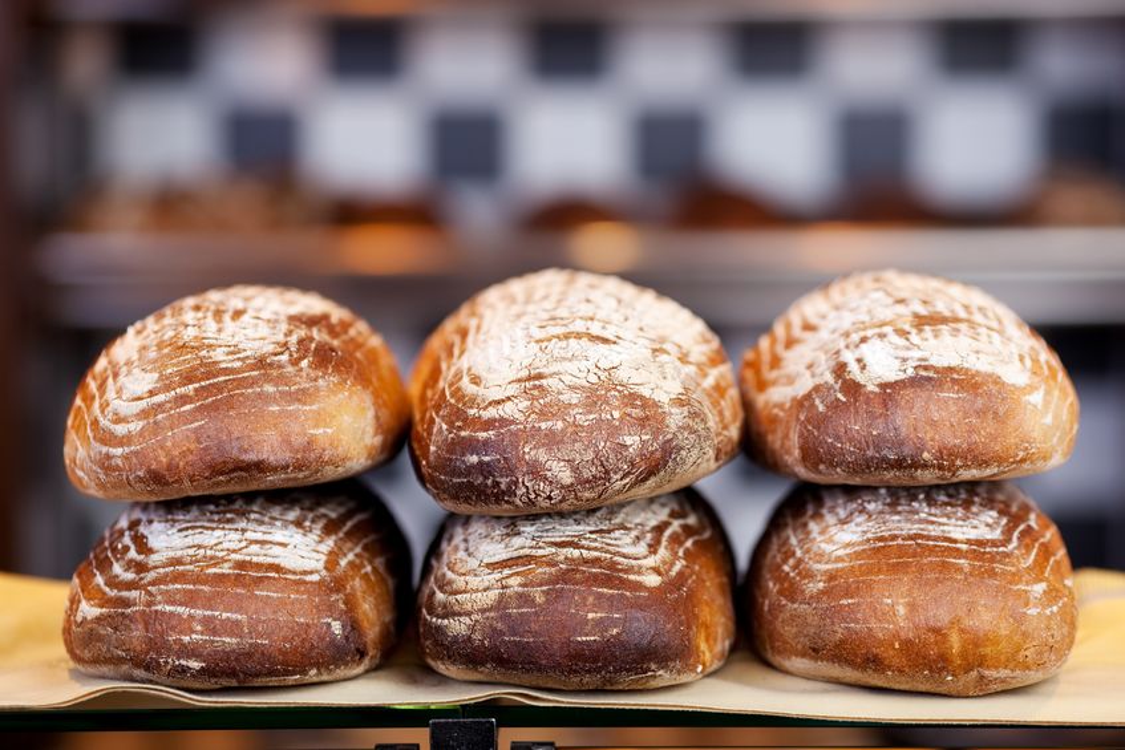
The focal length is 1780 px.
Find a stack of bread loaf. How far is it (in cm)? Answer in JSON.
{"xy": [909, 490], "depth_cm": 108.5}
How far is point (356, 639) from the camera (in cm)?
105.3
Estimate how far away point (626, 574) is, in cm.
104.9
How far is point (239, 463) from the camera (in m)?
1.030
